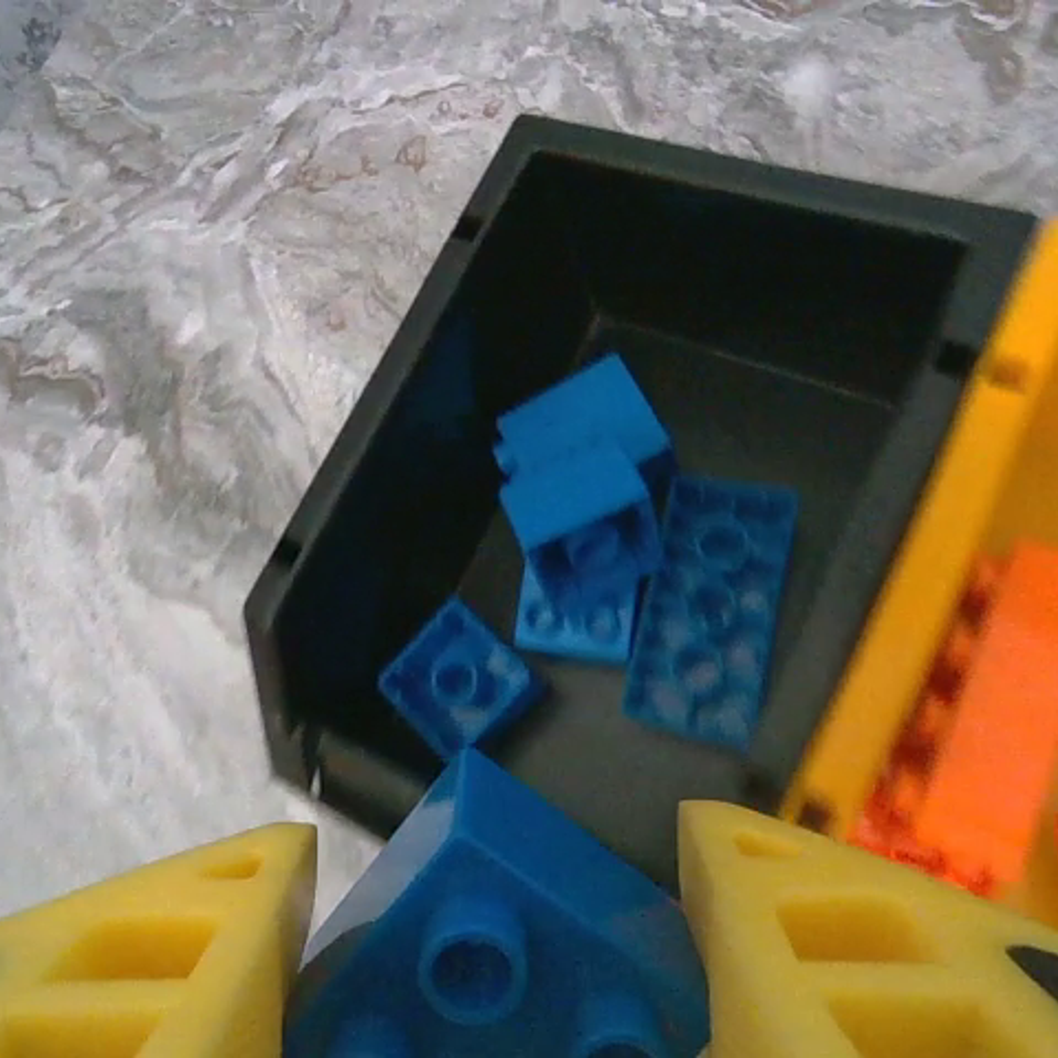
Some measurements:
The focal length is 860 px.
Question: What's the camera's distance to the blue brick at pixel column 699, row 666? [inches]
Answer: 9 inches

Question: Is the blue brick at pixel column 699, row 666's width under 0.7 inches?
Answer: Nope

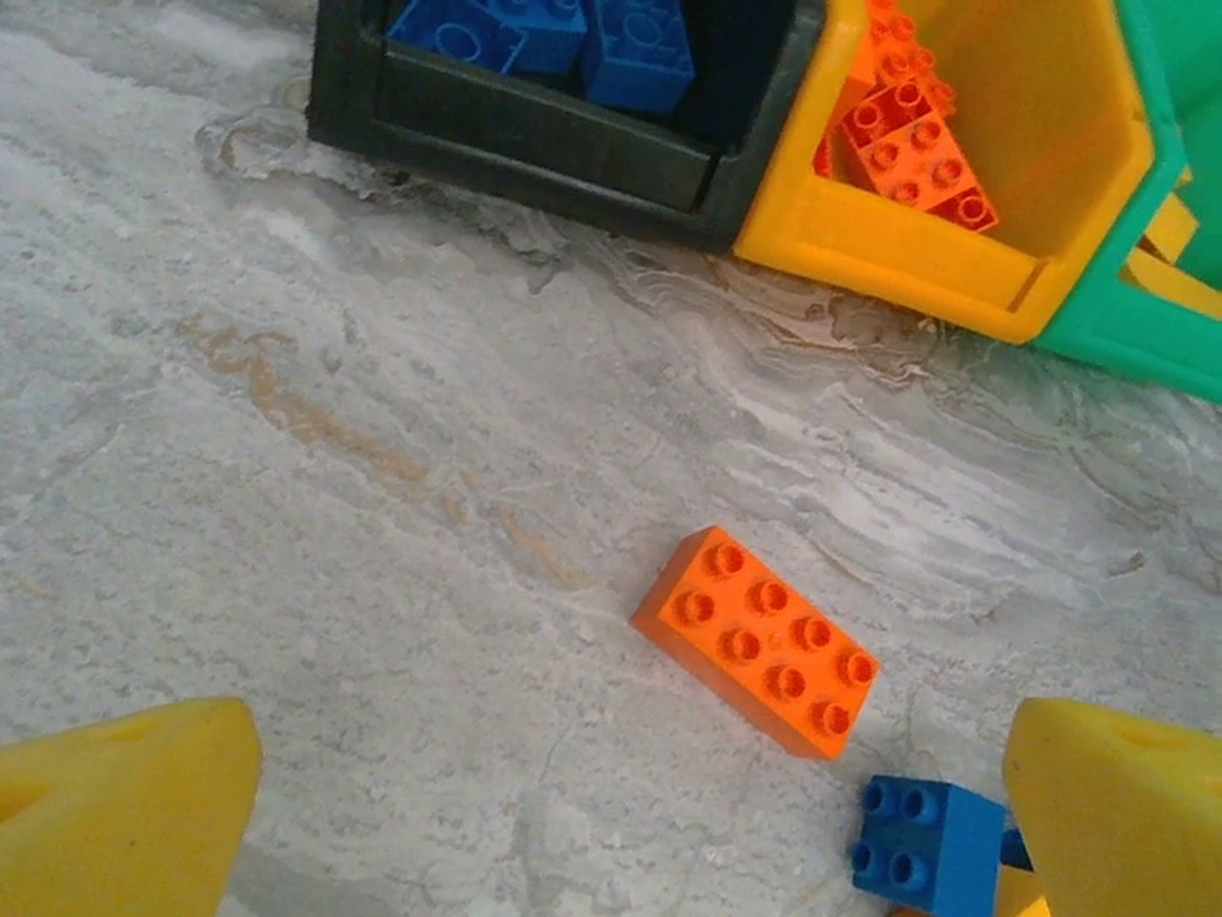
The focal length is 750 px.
Question: What's the camera's distance to the orange brick at pixel column 718, row 610? [inches]
Answer: 8 inches

Question: Is the orange brick at pixel column 718, row 610's width under 0.7 inches?
Answer: Nope

